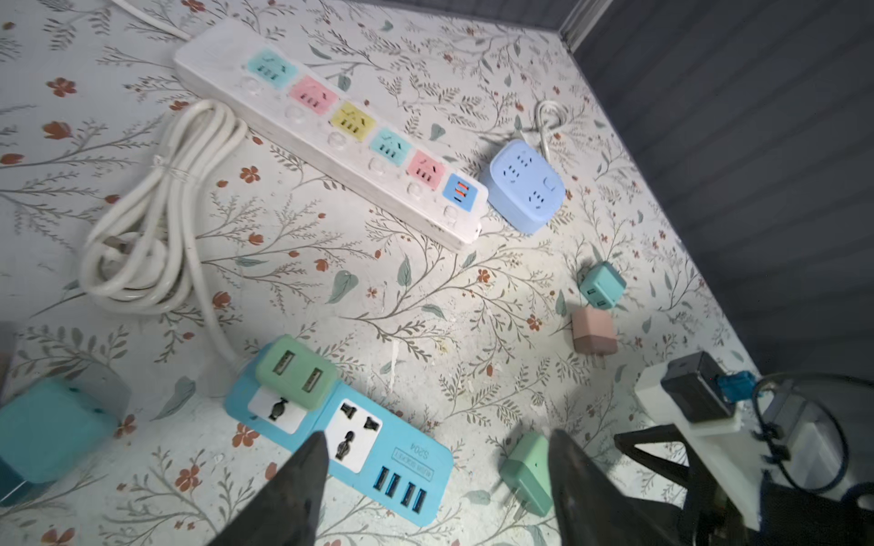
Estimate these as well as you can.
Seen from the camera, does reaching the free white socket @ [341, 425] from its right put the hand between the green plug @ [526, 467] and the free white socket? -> Yes.
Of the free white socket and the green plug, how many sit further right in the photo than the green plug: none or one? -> None.
